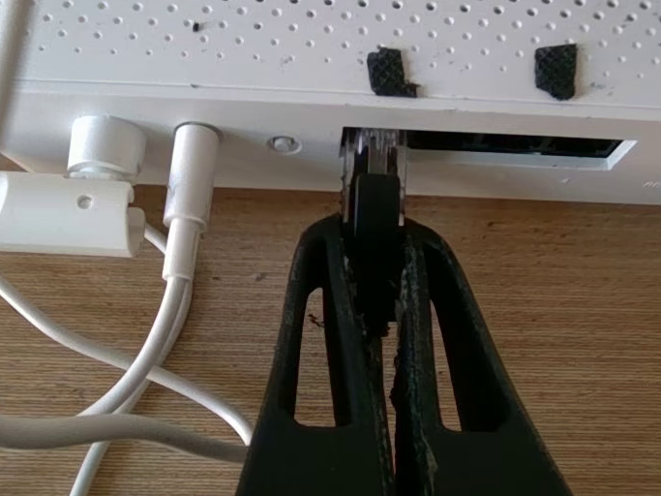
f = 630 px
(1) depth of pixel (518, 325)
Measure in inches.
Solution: 5.9
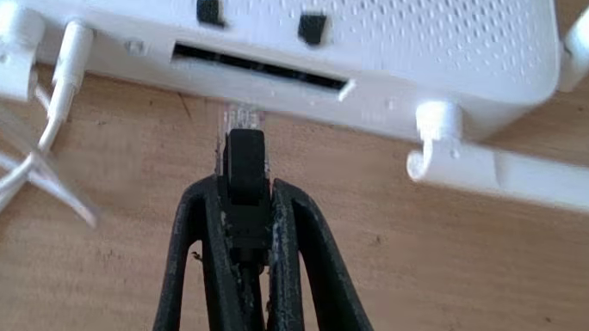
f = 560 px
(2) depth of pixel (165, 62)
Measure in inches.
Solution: 7.2
